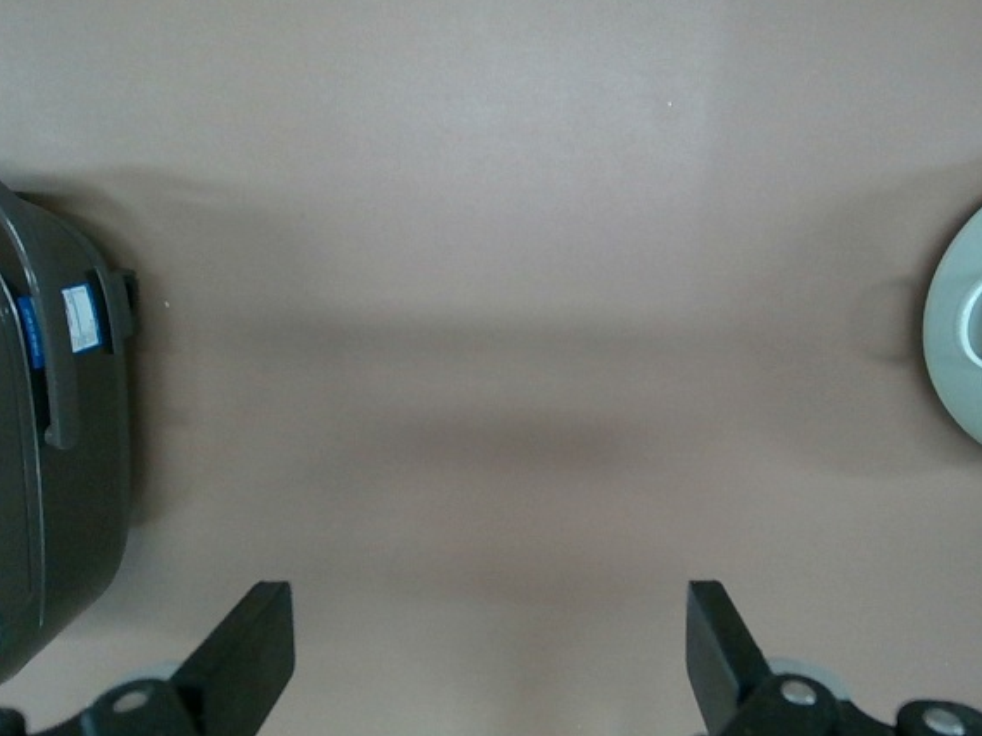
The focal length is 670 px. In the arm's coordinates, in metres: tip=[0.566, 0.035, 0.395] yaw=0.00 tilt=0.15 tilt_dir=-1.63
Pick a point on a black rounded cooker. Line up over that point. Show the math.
Black rounded cooker: pixel (44, 437)
Where the gripper would land: (525, 302)
Offset right in the picture ~ -0.308 m
Offset up in the picture ~ -0.057 m
Picture right, in the arm's axes = (cos(yaw), sin(yaw)) = (cos(0.00), sin(0.00)) = (1.000, 0.000)
Picture up, in the arm's axes = (-sin(yaw), cos(yaw)) = (0.000, 1.000)
Move = offset right * picture right + offset up * picture up = -0.308 * (1.000, 0.000) + (-0.057) * (0.000, 1.000) = (-0.308, -0.057) m
Target = tip + move = (0.566, 0.035) + (-0.308, -0.057) = (0.258, -0.022) m
Distance to move = sqrt((-0.308)**2 + (-0.057)**2) = 0.313 m
Lined up already (within 0.02 m)? 0.313 >= 0.02, so no
